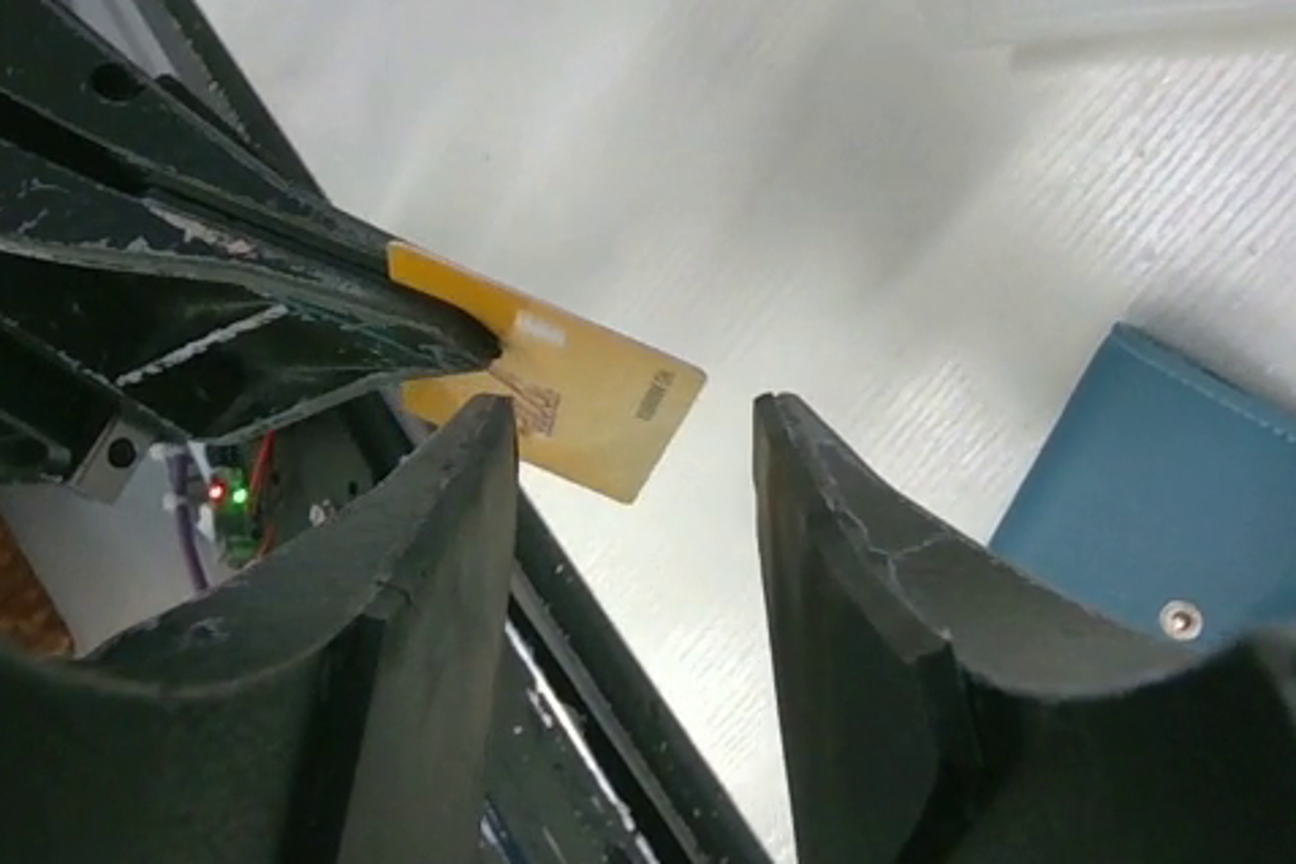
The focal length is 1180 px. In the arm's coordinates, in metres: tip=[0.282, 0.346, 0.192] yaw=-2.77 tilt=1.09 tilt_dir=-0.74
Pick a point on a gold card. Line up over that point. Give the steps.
Gold card: pixel (604, 392)
Where the gripper would land: (1096, 369)
Gap right in the image ≈ -0.035 m
Gap up in the image ≈ 0.000 m
Image right, in the arm's axes = (cos(yaw), sin(yaw)) = (cos(-2.77), sin(-2.77)) = (-0.932, -0.363)
Image up, in the arm's axes = (-sin(yaw), cos(yaw)) = (0.363, -0.932)
Move = gap right × image right + gap up × image up = -0.035 × (-0.932, -0.363) + 0.000 × (0.363, -0.932) = (0.033, 0.013) m
Goal = tip + move = (0.282, 0.346) + (0.033, 0.013) = (0.315, 0.359) m
Distance to move = √(0.033² + 0.013²) = 0.035 m
Lined up to begin with (within 0.02 m)? 0.035 ≥ 0.02, so no
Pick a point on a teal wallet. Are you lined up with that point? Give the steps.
Teal wallet: pixel (1204, 520)
Where the gripper would land: (1096, 369)
Gap right in the image ≈ 0.024 m
Gap up in the image ≈ -0.033 m
Image right, in the arm's axes = (cos(yaw), sin(yaw)) = (cos(-2.77), sin(-2.77)) = (-0.932, -0.363)
Image up, in the arm's axes = (-sin(yaw), cos(yaw)) = (0.363, -0.932)
Move = gap right × image right + gap up × image up = 0.024 × (-0.932, -0.363) + (-0.033) × (0.363, -0.932) = (-0.034, 0.022) m
Goal = tip + move = (0.282, 0.346) + (-0.034, 0.022) = (0.248, 0.368) m
Distance to move = √((-0.034)² + 0.022²) = 0.040 m
Lined up (within 0.02 m)? 0.040 ≥ 0.02, so no
